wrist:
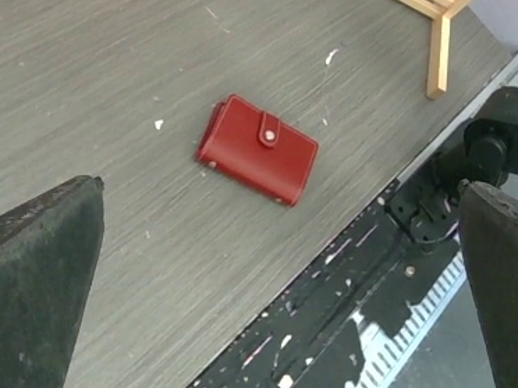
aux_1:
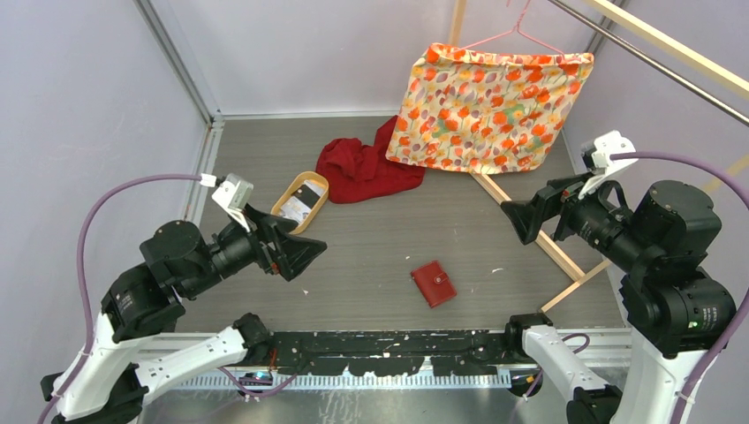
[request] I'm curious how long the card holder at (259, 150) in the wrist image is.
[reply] 4.3 inches
